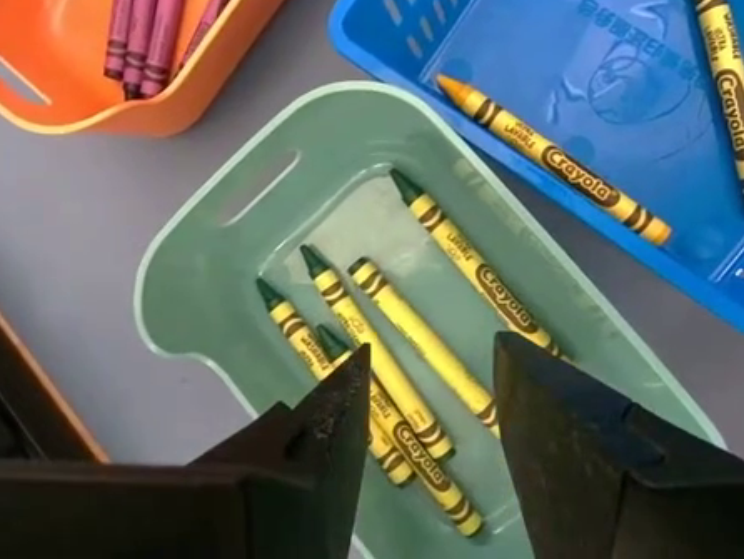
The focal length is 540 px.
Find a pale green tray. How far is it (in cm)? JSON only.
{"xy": [302, 191], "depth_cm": 18.2}
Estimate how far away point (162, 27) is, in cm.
20.2
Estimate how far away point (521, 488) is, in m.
0.088
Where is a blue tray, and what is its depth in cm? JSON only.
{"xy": [566, 32], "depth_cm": 18.2}
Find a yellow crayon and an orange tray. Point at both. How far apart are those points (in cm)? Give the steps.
Yellow crayon: pixel (469, 99), depth ~ 18.1 cm
Orange tray: pixel (5, 15), depth ~ 19.9 cm
Difference in the image plane ~ 17.3 cm
Depth difference = 19.9 - 18.1 = 1.8 cm
Straight-line distance = sqrt(difference in the image plane**2 + depth difference**2) = sqrt(17.3**2 + 1.8**2) = 17.4 cm
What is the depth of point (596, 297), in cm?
12.7
